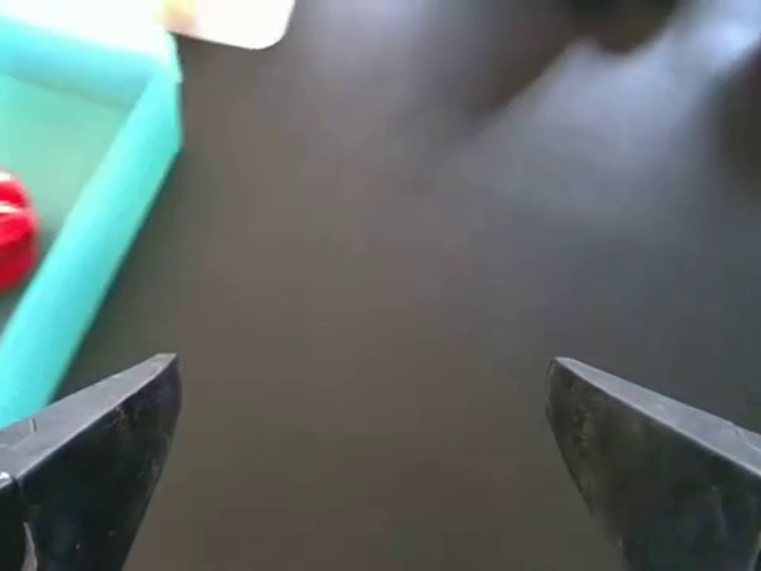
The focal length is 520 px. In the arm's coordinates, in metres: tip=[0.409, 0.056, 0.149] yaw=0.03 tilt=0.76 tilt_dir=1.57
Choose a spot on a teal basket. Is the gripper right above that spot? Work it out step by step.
Teal basket: pixel (46, 318)
Spot straight below the gripper: (332, 456)
Error right in the picture ≈ -0.127 m
Error up in the picture ≈ 0.052 m
Picture right, in the arm's axes = (cos(yaw), sin(yaw)) = (cos(0.03), sin(0.03)) = (1.000, 0.030)
Picture up, in the arm's axes = (-sin(yaw), cos(yaw)) = (-0.030, 1.000)
Move = error right * picture right + error up * picture up = -0.127 * (1.000, 0.030) + 0.052 * (-0.030, 1.000) = (-0.129, 0.048) m
Target = tip + move = (0.409, 0.056) + (-0.129, 0.048) = (0.280, 0.104) m
Distance to move = sqrt((-0.129)^2 + 0.048^2) = 0.138 m
Lined up (within 0.02 m)? 0.138 >= 0.02, so no
